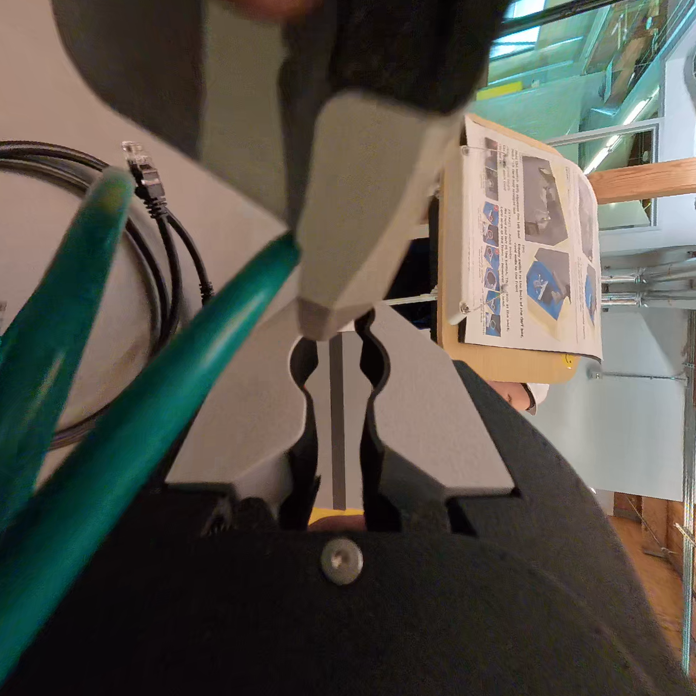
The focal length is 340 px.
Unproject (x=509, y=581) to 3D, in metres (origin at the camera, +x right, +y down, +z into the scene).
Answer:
(0.022, 0.032, 0.051)

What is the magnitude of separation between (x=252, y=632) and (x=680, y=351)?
5105 mm

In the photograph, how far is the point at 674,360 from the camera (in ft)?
12.377

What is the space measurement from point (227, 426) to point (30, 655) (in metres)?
0.040

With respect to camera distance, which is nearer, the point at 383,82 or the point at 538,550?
the point at 383,82

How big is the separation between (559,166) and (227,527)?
61.1cm

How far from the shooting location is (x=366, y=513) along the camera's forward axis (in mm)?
296

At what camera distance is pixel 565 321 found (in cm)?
47.0

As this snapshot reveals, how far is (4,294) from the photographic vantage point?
0.147 m

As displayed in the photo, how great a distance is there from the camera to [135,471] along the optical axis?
0.158 ft

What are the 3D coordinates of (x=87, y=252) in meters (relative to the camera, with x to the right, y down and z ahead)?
(-0.060, -0.022, 0.076)

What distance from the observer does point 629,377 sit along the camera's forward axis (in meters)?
3.944

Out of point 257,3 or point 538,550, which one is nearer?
point 257,3

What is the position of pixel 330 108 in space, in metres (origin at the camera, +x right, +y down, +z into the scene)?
(-0.002, -0.029, 0.039)

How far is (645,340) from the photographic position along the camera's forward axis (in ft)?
12.600

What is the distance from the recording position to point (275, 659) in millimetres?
43

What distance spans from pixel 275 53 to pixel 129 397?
0.167 ft

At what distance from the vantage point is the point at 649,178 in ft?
6.961

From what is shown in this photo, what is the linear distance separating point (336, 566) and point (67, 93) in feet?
0.799

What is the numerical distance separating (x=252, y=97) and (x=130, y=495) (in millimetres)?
58
